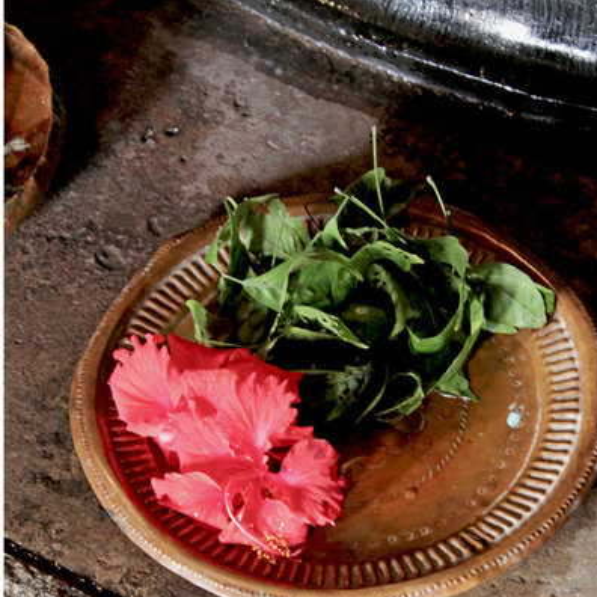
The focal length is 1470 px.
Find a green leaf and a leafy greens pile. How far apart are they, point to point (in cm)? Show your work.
Green leaf: pixel (465, 347), depth ≈ 61.8 cm
Leafy greens pile: pixel (358, 302), depth ≈ 60.7 cm
Difference in the image plane ≈ 4.9 cm
Depth difference = 61.8 - 60.7 = 1.1 cm
Straight-line distance = √(difference in the image plane² + depth difference²) = √(4.9² + 1.1²) = 5.0 cm
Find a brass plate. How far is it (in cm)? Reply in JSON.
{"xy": [397, 474], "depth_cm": 64.7}
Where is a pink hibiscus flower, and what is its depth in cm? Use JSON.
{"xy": [229, 440], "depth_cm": 55.9}
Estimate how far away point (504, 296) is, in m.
0.64
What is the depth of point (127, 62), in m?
0.81
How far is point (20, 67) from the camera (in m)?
0.76
